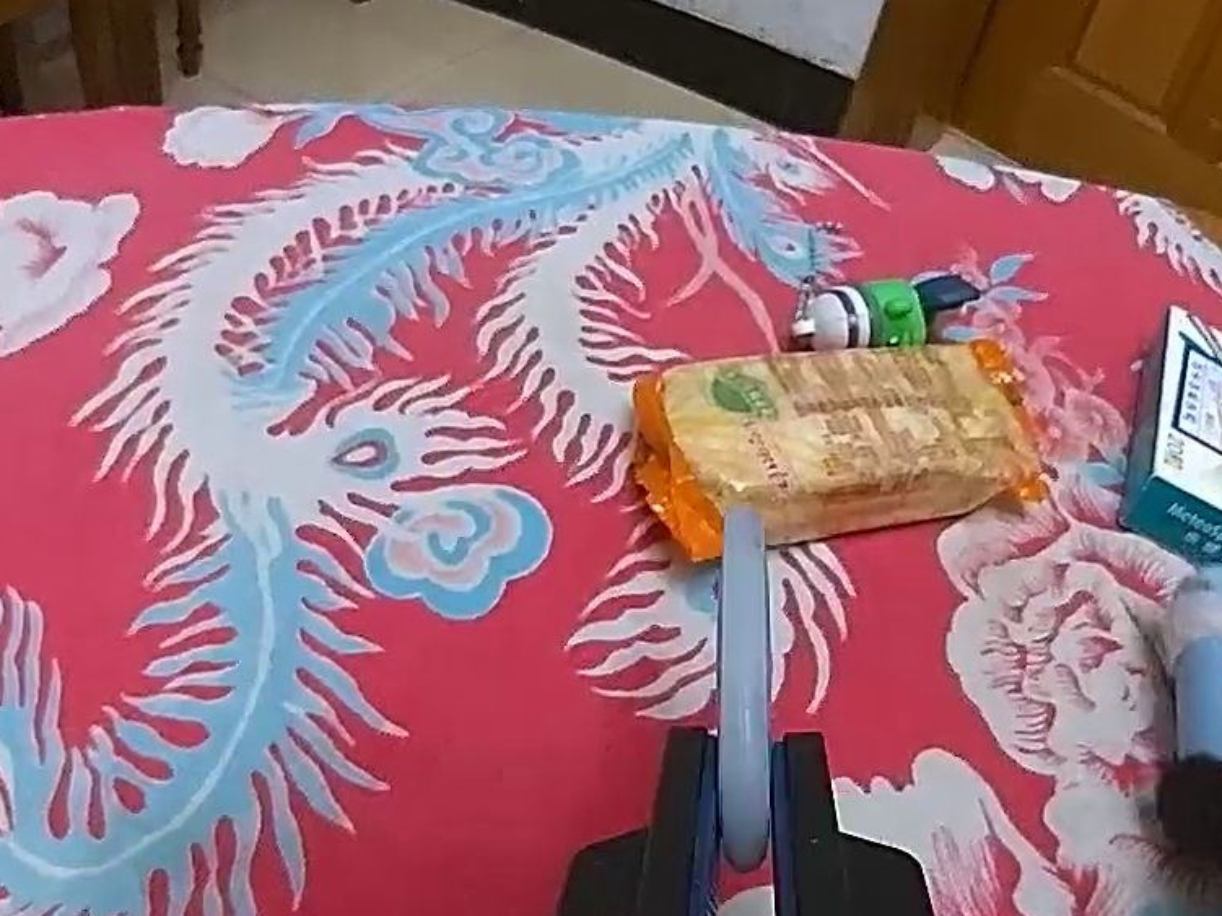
Query: Check whether the yellow packet at (853, 438) measures more than 0.022 meters from side to side. Answer yes or no.
Result: yes
Query: What is the depth value of the white-teal box at (1187, 497) in meters?
Result: about 0.234 meters
